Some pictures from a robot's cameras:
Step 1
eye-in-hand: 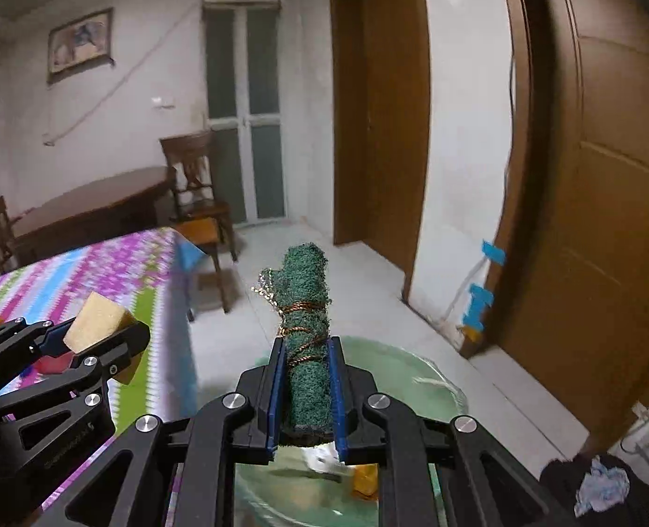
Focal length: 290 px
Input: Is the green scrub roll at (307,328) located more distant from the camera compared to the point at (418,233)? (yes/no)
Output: no
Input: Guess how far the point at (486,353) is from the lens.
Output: 4.0 ft
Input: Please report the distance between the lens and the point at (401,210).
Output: 5.8 ft
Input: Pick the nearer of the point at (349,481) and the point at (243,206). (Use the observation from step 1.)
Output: the point at (349,481)
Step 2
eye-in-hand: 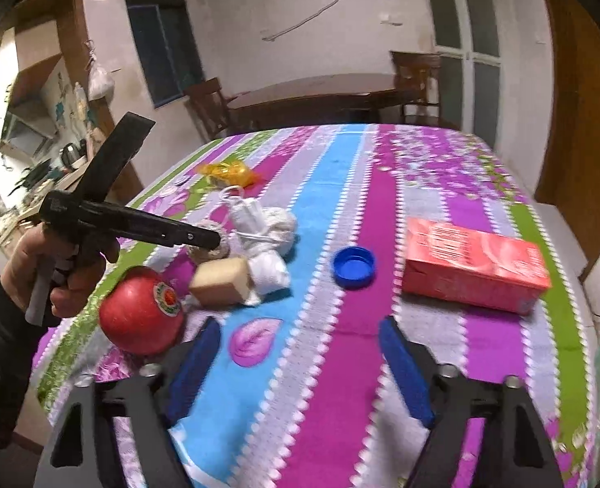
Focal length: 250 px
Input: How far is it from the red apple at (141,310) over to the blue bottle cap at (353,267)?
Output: 0.6 ft
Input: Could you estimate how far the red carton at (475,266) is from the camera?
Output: 0.5 ft
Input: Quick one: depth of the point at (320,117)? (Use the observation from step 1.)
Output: 6.5 ft
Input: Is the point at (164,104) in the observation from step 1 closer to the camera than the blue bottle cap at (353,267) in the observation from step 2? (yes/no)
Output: no
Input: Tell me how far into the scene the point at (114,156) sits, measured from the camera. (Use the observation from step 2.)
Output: 0.5 ft
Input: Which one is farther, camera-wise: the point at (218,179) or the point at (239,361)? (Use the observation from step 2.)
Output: the point at (218,179)
